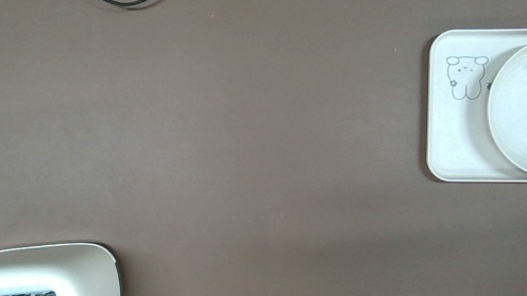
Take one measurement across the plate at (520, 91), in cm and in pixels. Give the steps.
Actual span ≈ 16.5 cm
Edge pixels: (518, 52), (518, 166)
Apparent span = 166 − 52 = 114 px
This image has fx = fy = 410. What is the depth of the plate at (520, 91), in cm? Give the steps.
Depth = focal length × actual span ÷ apparent span = 410 × 16.5 ÷ 114 = 59.3 cm
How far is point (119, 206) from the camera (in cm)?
63.1
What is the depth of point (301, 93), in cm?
61.4
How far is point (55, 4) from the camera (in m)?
0.623
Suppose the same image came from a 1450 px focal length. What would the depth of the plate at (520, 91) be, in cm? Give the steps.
Depth = focal length × actual span ÷ apparent span = 1450 × 16.5 ÷ 114 = 209.9 cm
